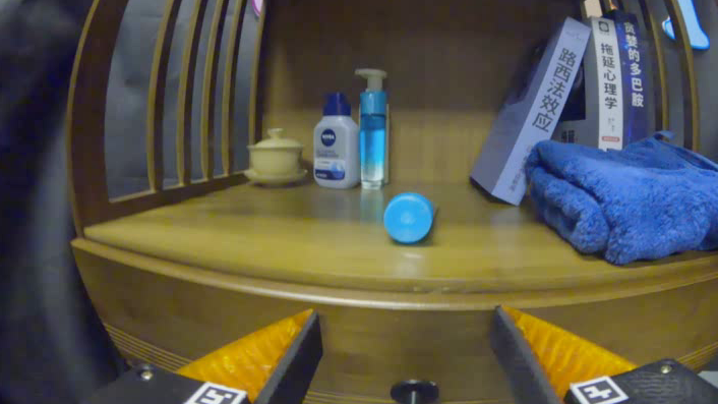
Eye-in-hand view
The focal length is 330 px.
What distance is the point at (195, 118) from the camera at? Roughly 386 mm
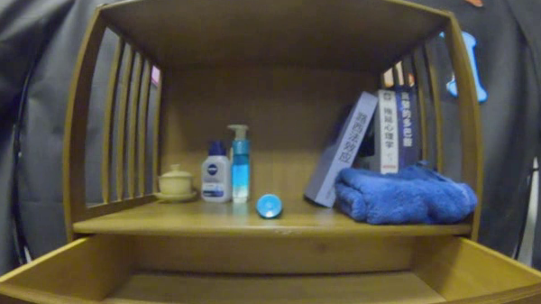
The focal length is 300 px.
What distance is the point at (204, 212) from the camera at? Roughly 452 mm
